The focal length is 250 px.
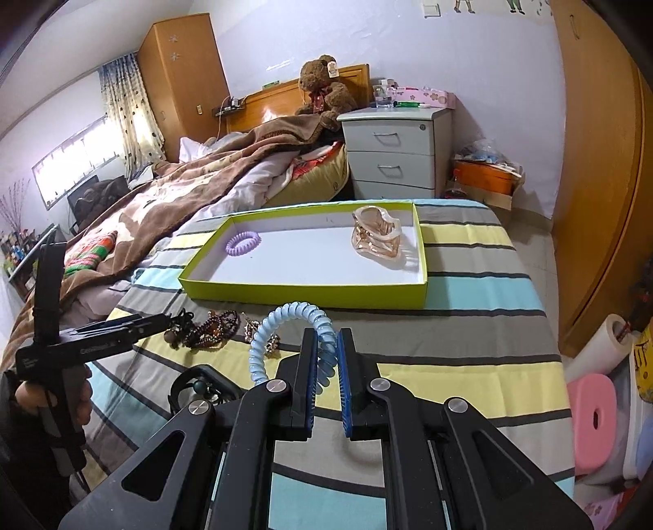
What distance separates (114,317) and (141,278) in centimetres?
9.4

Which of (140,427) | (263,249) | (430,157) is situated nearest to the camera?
(140,427)

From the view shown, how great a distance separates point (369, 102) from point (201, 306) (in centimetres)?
131.9

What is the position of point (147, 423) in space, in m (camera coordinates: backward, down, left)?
(-0.164, 0.144, 0.170)

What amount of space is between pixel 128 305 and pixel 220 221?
0.793 feet

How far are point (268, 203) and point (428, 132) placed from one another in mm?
638

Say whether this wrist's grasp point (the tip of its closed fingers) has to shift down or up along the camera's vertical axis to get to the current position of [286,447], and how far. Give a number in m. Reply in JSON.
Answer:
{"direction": "down", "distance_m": 0.088}

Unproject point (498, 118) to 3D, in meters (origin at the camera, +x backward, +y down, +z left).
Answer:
(-0.829, -0.765, -0.853)

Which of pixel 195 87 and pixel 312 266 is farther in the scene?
pixel 195 87

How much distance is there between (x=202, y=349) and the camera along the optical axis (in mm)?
228

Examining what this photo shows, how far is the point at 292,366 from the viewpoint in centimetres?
9.1

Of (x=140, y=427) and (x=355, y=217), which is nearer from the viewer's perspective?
(x=140, y=427)

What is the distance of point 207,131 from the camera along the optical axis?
5.962ft

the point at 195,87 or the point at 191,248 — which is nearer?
the point at 191,248

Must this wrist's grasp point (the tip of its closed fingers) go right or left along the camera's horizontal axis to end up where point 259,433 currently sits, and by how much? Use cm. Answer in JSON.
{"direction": "left", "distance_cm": 1.9}

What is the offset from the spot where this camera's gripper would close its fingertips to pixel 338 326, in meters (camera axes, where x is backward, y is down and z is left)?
(-0.093, 0.011, -0.011)

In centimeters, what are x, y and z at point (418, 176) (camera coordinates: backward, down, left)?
(-89.3, -38.7, -37.2)

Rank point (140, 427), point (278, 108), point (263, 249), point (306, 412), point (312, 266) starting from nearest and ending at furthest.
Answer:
point (306, 412)
point (140, 427)
point (312, 266)
point (263, 249)
point (278, 108)

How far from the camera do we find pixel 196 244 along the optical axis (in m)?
0.41

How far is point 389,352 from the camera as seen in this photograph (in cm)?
19.2

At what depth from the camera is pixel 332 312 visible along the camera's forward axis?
23.6 centimetres

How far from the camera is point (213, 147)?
157.0 cm

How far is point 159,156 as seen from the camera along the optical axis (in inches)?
82.43

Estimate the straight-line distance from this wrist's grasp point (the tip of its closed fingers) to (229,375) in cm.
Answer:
12.6

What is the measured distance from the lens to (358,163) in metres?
1.01

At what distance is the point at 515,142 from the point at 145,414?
1.53 m

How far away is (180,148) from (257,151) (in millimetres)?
1563
